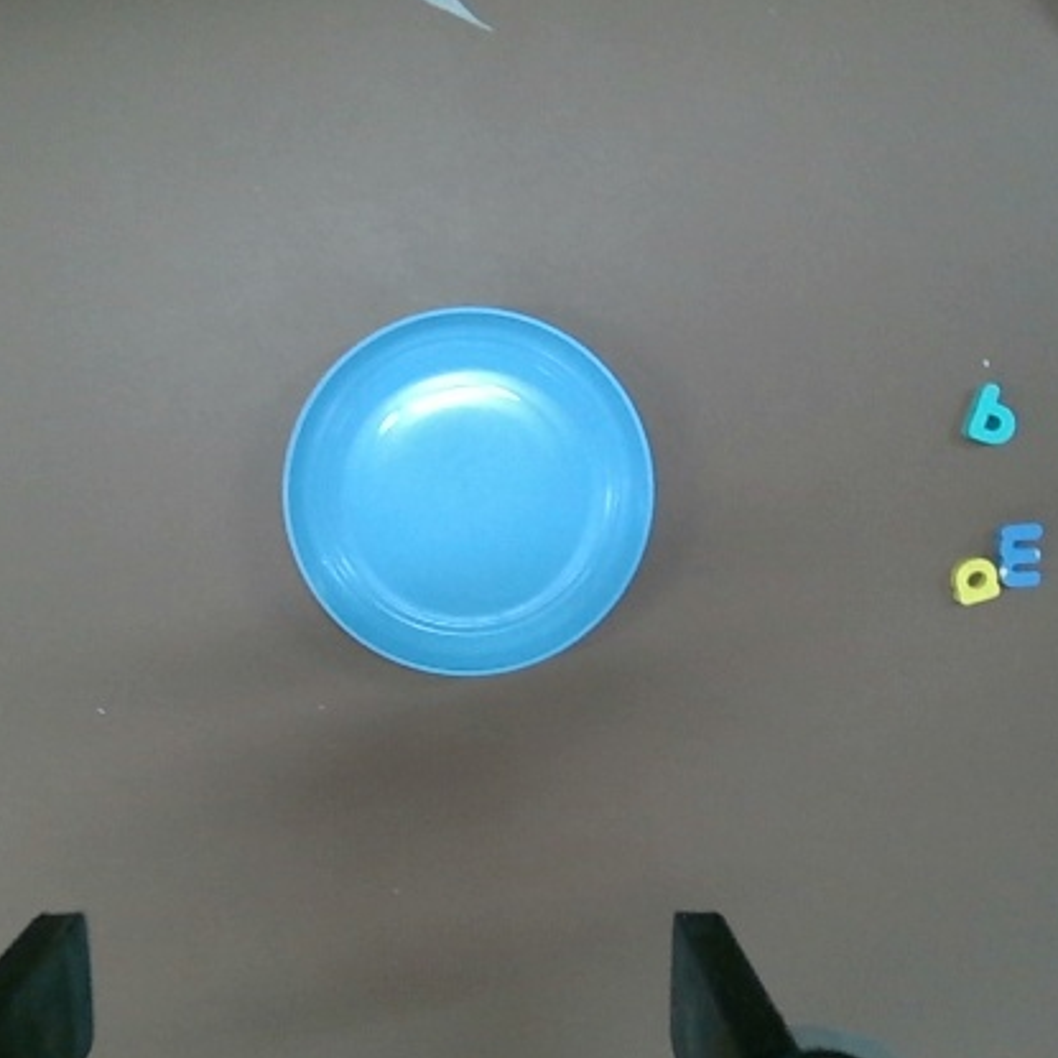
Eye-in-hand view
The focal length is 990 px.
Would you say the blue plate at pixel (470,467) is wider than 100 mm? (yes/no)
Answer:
Yes.
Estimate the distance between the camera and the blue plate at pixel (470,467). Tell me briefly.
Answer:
Close to 544 mm.
